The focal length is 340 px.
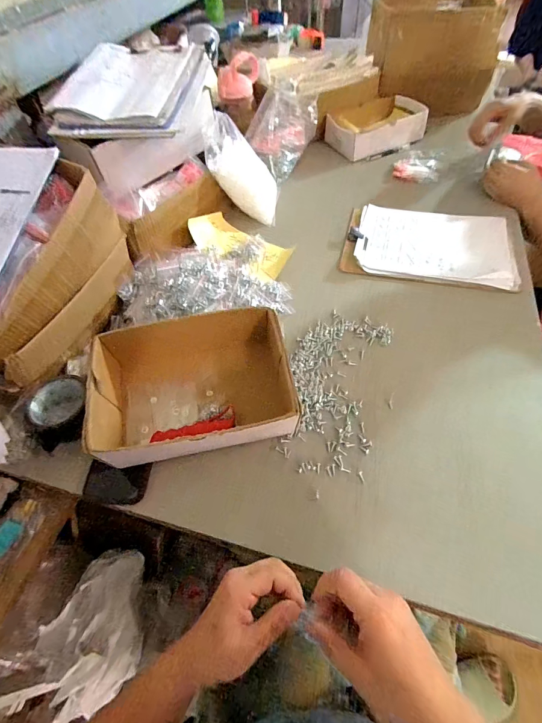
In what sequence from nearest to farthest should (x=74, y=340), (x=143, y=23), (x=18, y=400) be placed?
(x=18, y=400) → (x=74, y=340) → (x=143, y=23)

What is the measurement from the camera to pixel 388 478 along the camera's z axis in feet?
1.431

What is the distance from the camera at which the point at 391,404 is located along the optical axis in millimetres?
493

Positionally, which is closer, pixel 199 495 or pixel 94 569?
pixel 199 495

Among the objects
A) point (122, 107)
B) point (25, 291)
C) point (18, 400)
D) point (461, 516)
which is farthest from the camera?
point (122, 107)

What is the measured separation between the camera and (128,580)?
2.139ft

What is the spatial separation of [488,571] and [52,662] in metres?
0.712

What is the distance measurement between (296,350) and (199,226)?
383 millimetres

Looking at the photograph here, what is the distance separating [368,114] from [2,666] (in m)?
1.646

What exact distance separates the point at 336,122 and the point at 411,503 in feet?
3.346

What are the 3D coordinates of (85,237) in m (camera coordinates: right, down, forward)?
(-0.284, -0.190, 0.521)

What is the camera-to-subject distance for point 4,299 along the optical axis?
42.4 centimetres

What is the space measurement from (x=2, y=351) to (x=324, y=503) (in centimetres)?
46.1

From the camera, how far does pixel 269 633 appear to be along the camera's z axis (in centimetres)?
29.4

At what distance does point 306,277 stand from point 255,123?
1.632 feet

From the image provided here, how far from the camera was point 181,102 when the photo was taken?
2.100ft

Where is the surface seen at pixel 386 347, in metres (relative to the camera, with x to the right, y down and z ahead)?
(0.190, -0.023, 0.559)

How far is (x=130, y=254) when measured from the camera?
2.150ft

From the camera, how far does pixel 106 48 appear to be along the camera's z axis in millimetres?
775

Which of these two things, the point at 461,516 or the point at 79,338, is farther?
the point at 79,338

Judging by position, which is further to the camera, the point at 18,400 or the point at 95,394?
the point at 18,400

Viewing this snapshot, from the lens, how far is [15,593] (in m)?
0.479

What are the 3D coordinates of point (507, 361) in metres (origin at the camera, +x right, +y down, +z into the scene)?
(0.342, 0.000, 0.491)
